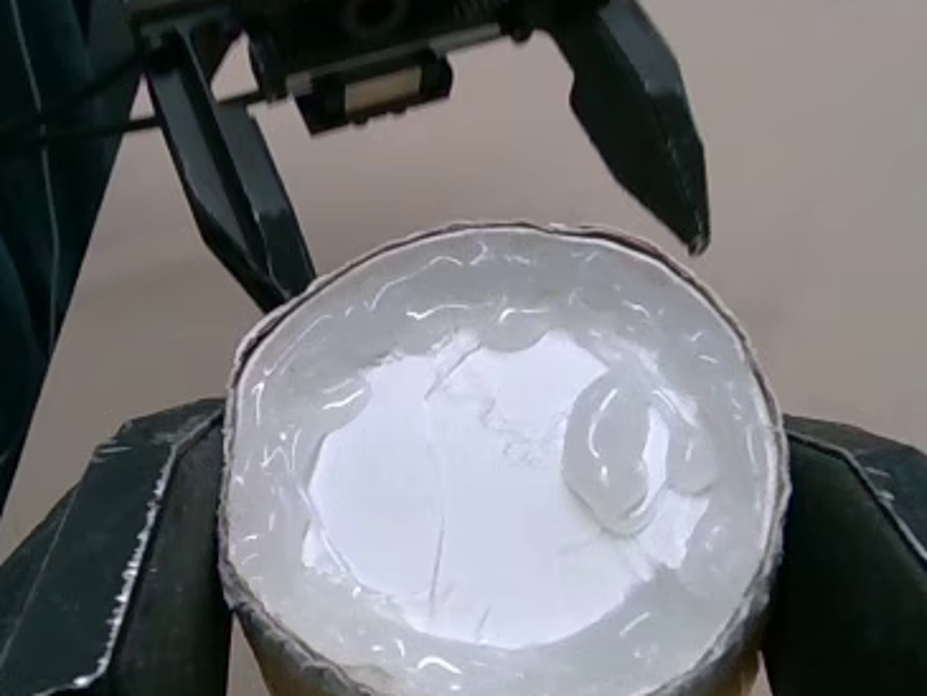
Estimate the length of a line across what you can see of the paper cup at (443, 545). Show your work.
Physical size ≈ 4.6 cm
Edge pixels: (221, 542), (775, 550)
Size in pixels = √((775 - 221)² + (550 - 542)²) = 554 px
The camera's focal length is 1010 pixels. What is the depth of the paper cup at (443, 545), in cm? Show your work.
Depth = focal length × physical size / size in pixels = 1010 × 4.6 / 554 = 8.4 cm
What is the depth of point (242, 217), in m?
0.179
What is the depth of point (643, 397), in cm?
9.2
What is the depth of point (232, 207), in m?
0.181
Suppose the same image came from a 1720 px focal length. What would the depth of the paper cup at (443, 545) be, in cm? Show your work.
Depth = focal length × physical size / size in pixels = 1720 × 4.6 / 554 = 14.3 cm
